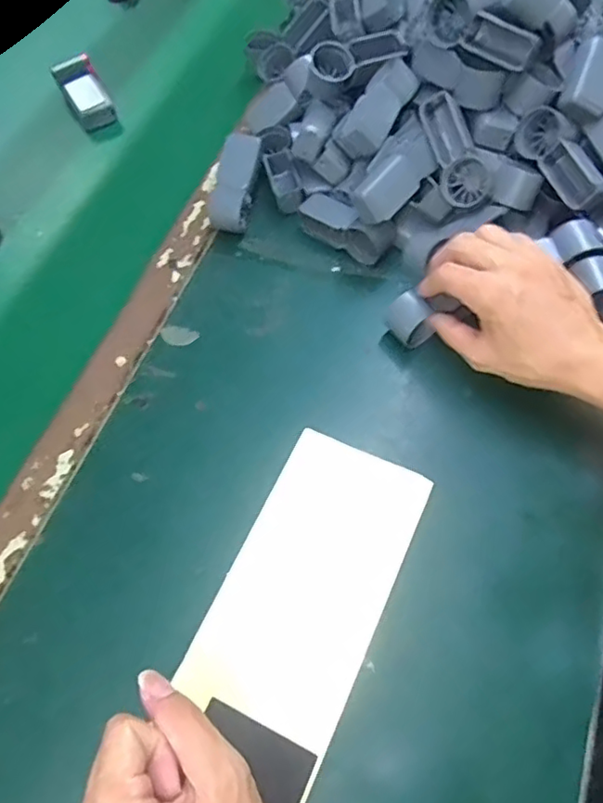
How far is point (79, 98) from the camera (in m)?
0.662
